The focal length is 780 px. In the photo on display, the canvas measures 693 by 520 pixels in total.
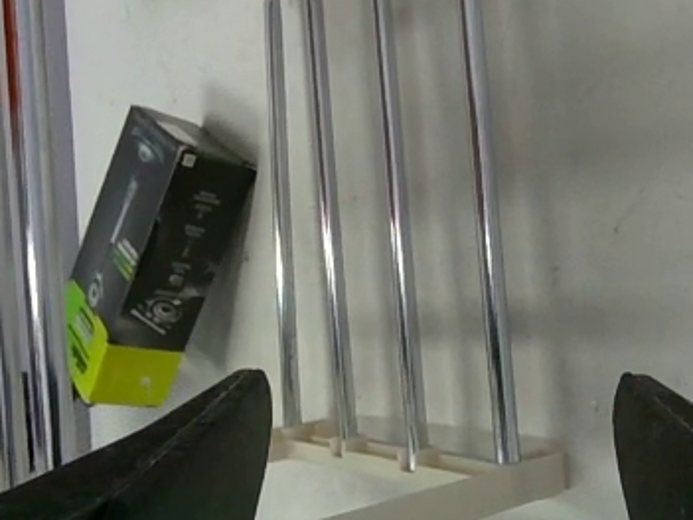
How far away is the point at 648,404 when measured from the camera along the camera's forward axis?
120mm

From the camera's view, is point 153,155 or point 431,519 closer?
point 431,519

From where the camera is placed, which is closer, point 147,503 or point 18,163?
point 147,503

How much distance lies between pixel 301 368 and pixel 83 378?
0.568 feet

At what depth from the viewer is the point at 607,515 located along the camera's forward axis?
28.4 centimetres

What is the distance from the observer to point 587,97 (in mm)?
285

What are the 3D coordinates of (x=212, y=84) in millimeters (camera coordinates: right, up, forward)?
(-93, 124, 566)

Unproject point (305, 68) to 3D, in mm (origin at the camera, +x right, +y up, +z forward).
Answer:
(-22, 109, 452)

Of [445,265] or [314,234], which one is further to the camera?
[314,234]

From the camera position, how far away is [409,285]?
0.365 m

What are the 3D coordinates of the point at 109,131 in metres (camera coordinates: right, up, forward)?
(-0.219, 0.120, 0.762)

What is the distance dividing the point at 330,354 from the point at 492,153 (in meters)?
0.180

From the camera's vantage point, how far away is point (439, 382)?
0.366 metres

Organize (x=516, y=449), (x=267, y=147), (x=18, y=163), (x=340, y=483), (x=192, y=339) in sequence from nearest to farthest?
(x=18, y=163) < (x=516, y=449) < (x=340, y=483) < (x=267, y=147) < (x=192, y=339)

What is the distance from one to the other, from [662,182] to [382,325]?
0.182 metres

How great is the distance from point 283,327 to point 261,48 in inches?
6.98

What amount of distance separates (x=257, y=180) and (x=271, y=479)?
0.638ft

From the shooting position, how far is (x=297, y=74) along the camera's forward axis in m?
0.466

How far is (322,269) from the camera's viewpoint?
44.7 cm

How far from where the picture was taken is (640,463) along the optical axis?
0.124m

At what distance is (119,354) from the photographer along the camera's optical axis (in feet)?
1.769

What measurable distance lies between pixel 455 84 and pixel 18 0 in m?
0.190

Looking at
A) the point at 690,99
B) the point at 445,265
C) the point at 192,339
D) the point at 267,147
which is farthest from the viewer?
the point at 192,339
